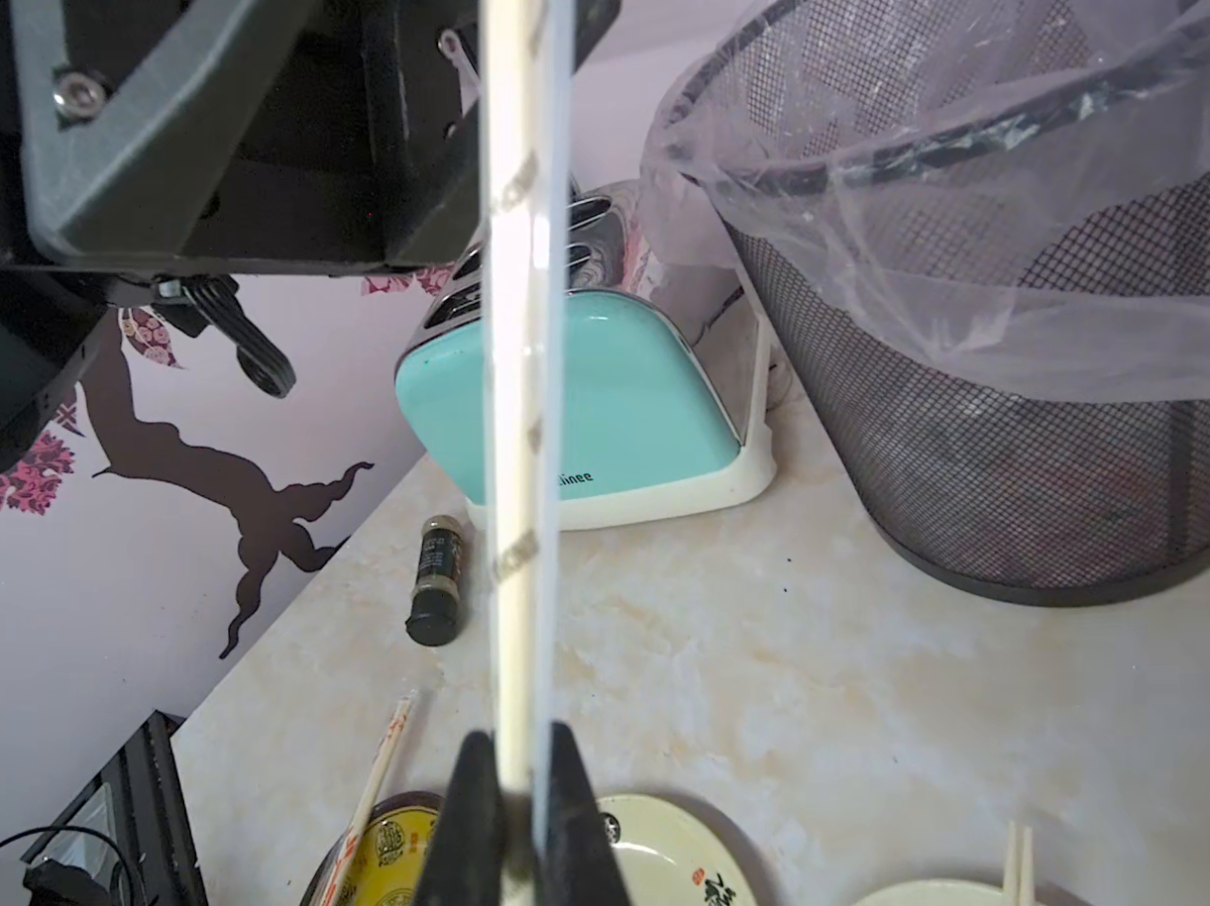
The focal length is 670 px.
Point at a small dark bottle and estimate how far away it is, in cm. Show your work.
Location: (438, 577)
Edge pixels: (431, 646), (438, 516)
Size in the image = √((438 - 431)² + (646 - 516)²) = 130 px
Real size ≈ 11.1 cm
Distance from the camera = focal length × real size / size in the image = 670 × 11.1 / 130 = 57.2 cm
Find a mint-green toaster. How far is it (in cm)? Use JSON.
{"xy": [646, 424], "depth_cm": 45.8}
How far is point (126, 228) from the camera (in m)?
0.110
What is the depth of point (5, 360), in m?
0.194
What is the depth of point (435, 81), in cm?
15.7
